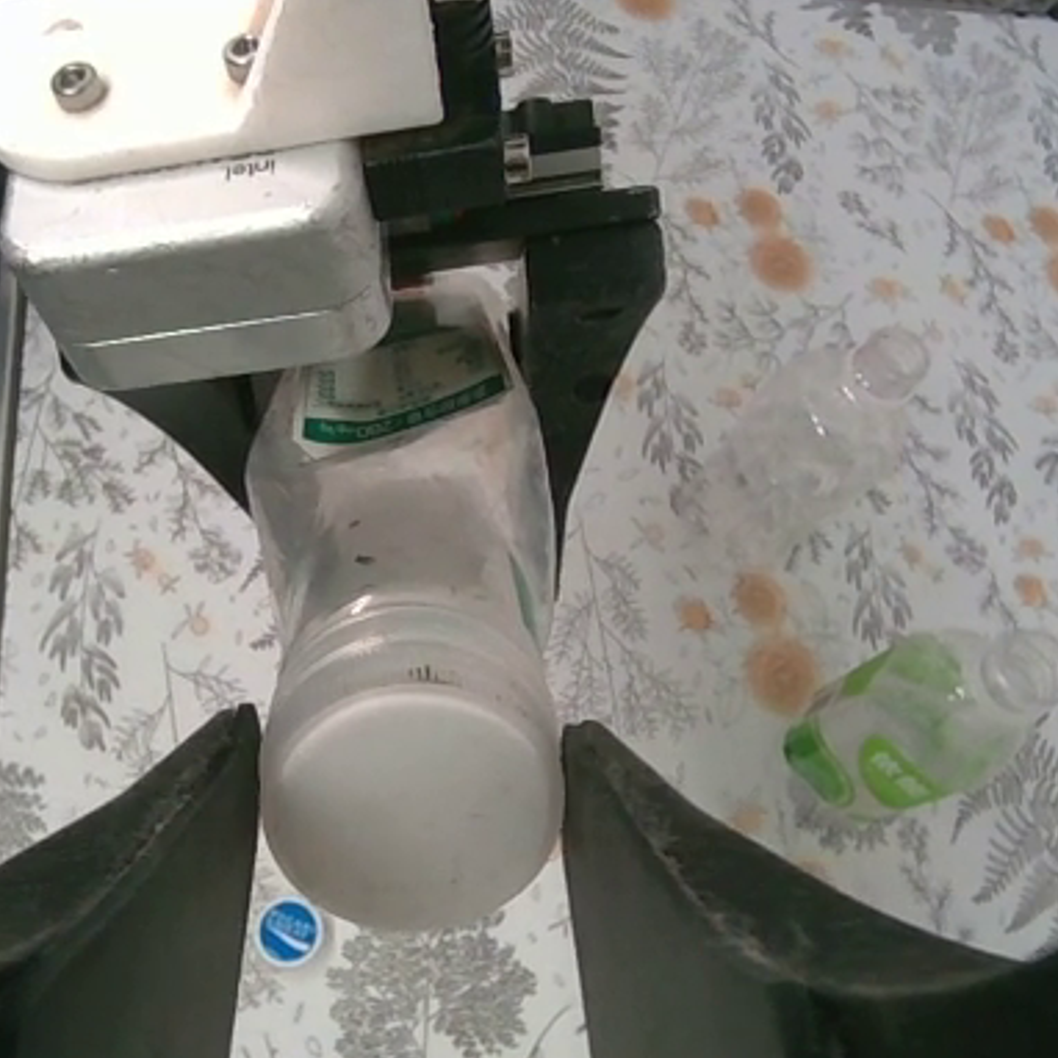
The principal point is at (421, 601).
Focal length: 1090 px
Please provide the camera-relative position of the squat green-tinted bottle as an (x, y, z) triple in mm, using the convention x right, y up, z backward.

(191, -50, -431)

